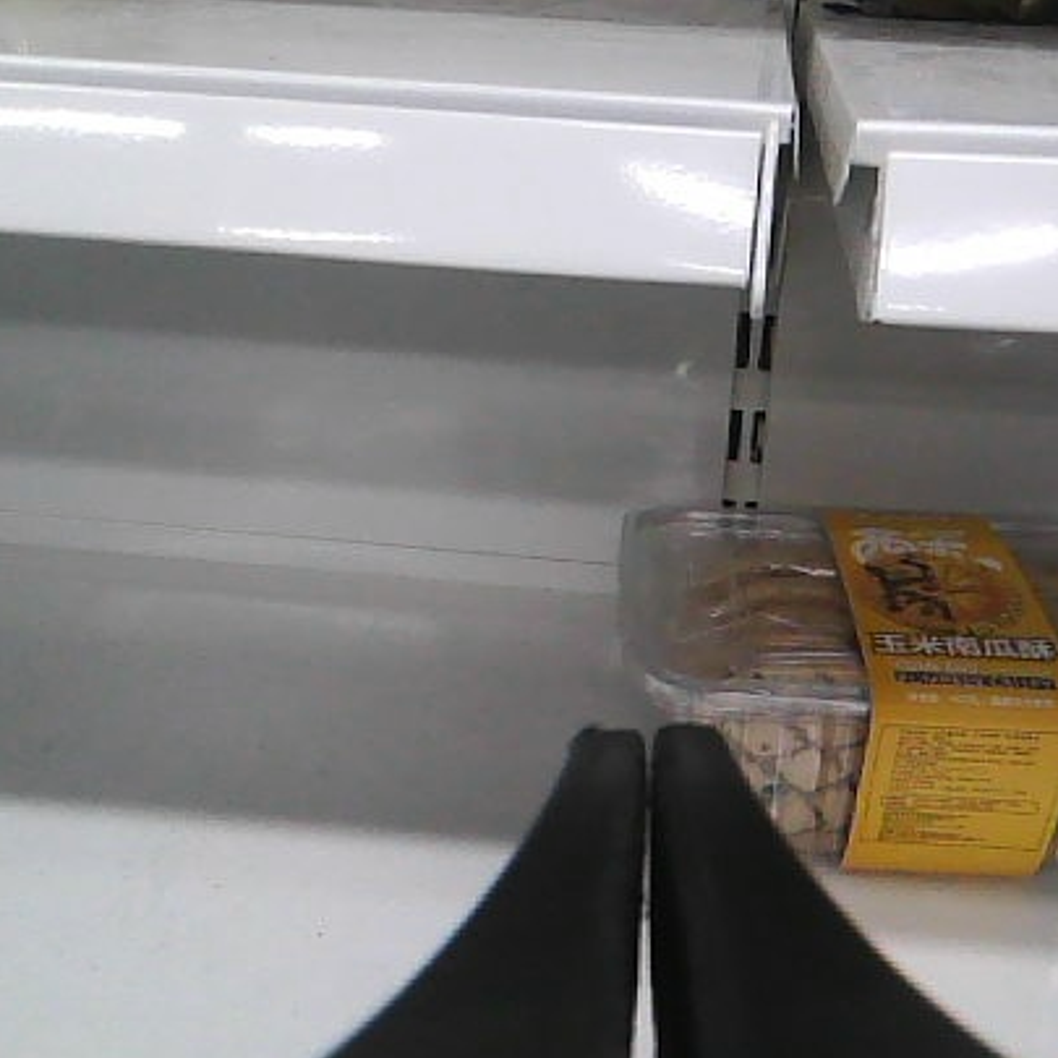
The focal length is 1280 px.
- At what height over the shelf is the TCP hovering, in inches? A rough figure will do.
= 10
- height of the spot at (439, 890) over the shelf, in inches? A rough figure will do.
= 0
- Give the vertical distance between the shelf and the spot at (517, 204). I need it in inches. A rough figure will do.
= 11
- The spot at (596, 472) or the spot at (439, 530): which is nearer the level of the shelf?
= spot at (439, 530)
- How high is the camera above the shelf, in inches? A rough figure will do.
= 13
